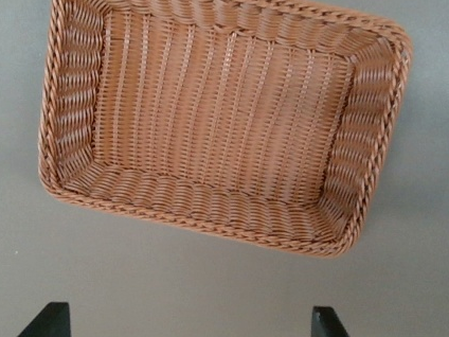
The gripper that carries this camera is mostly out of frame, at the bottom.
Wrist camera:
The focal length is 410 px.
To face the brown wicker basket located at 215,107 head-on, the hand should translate 0.3 inches right and 4.3 inches up.
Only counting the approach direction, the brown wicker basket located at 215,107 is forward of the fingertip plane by 12.0 inches.
